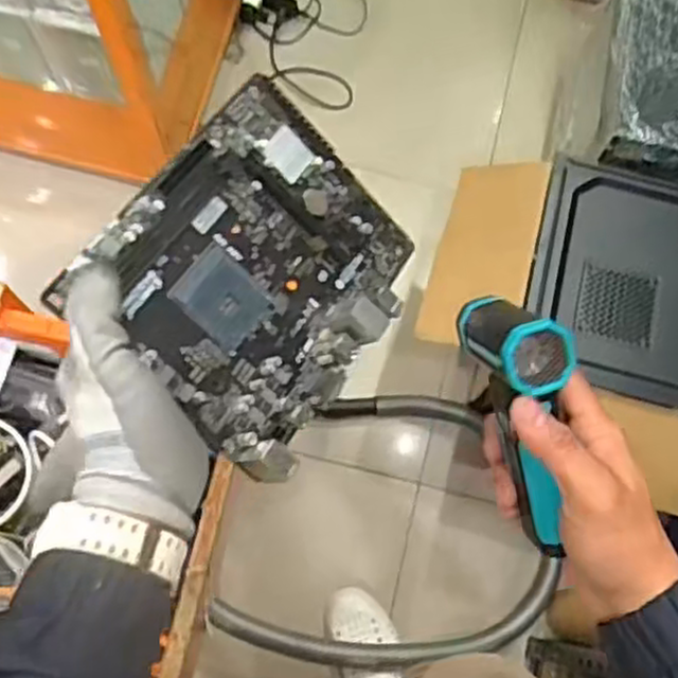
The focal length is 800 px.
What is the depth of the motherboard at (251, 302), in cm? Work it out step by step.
Endpoints: (277, 86), (55, 313)
Physical span ~ 20.9 cm
Apparent span = sqrt((277 - 55)**2 + (313 - 86)**2) = 318 px
Distance from the camera = focal length * physical span / apparent span = 800 * 20.9 / 318 = 52.6 cm
